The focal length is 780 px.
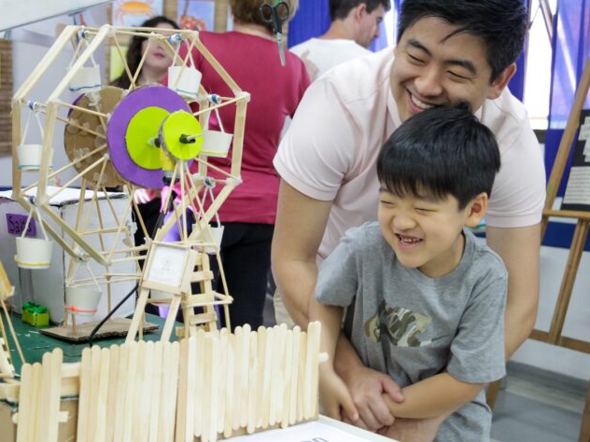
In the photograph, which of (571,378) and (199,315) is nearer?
(199,315)

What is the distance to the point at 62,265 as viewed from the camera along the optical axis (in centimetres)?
141

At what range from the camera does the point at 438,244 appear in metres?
1.07

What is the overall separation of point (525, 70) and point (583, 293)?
101 cm

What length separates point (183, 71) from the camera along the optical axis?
1164 mm

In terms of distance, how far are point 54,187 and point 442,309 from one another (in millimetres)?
853

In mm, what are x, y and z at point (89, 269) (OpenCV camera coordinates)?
(-346, 82, 1302)

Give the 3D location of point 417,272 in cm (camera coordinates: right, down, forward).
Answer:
(18, 8, 117)

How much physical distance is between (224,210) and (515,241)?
2.84 ft

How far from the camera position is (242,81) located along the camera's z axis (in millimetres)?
2120

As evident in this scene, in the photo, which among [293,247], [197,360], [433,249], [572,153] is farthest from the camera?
[572,153]

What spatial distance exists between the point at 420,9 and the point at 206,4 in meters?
3.25

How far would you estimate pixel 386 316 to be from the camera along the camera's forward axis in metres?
1.18

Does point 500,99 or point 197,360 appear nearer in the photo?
point 197,360

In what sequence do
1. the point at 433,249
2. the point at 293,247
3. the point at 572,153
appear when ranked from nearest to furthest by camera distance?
the point at 433,249
the point at 293,247
the point at 572,153

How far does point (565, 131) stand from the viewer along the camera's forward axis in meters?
3.11

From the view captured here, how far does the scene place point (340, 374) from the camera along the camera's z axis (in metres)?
1.25

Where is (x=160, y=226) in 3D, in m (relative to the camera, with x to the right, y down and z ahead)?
(-0.20, 0.01, 1.14)

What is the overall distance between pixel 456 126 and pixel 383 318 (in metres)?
0.31

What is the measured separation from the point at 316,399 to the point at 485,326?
0.92 feet

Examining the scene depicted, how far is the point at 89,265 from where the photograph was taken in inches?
54.9

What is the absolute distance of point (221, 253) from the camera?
2.03m

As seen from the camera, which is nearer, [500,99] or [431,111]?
[431,111]
